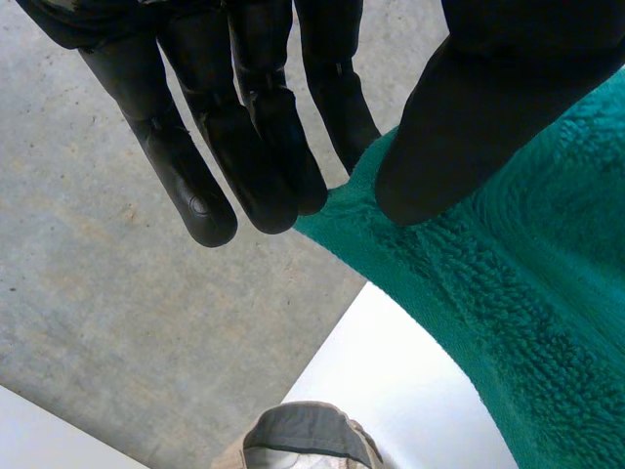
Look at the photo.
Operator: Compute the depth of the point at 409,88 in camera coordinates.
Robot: 75.3 cm
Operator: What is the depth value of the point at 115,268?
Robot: 62.5 cm
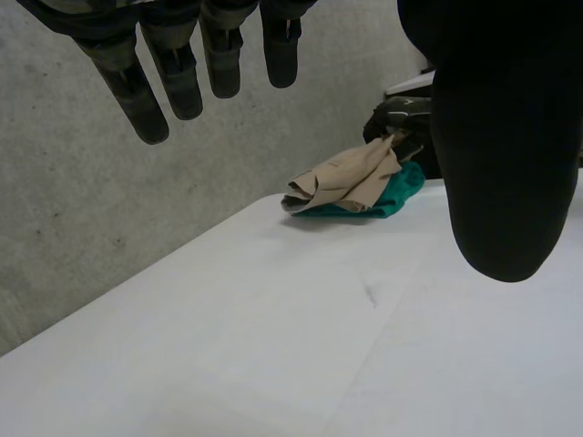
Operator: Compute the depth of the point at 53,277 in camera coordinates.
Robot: 60.6 cm
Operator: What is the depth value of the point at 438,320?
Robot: 34.9 cm
